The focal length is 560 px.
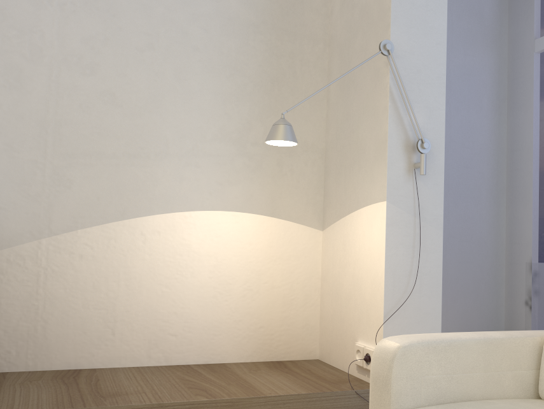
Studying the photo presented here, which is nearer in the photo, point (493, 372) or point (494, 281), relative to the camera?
point (493, 372)

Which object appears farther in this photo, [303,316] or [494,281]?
[494,281]

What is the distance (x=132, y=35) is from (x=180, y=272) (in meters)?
1.34

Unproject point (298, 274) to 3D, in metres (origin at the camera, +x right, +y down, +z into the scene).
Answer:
(0.16, 0.42, 3.41)

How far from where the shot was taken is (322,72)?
3.54 metres

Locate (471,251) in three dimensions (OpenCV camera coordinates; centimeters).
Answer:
(190, 44, 536)

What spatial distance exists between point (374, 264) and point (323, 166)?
844 mm

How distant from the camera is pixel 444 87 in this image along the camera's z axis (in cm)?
300

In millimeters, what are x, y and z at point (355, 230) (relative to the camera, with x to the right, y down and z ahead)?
(461, 145, 3099)

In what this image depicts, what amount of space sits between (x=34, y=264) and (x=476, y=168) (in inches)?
163

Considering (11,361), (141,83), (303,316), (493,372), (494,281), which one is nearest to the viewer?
(493,372)

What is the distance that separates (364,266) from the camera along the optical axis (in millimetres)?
2987

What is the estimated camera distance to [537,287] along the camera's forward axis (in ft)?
17.1

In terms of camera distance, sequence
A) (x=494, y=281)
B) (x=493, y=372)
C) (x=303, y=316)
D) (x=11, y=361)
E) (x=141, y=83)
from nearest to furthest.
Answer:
1. (x=493, y=372)
2. (x=11, y=361)
3. (x=141, y=83)
4. (x=303, y=316)
5. (x=494, y=281)

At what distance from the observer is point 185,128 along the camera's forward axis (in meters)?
3.21

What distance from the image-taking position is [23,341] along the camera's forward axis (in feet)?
9.34

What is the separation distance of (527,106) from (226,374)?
402 centimetres

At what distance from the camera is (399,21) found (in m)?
2.92

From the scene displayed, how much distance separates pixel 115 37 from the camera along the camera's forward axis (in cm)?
309

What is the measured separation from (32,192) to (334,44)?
1.95 metres

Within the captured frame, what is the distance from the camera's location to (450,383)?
1.78 m

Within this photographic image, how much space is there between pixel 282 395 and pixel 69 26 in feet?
7.16
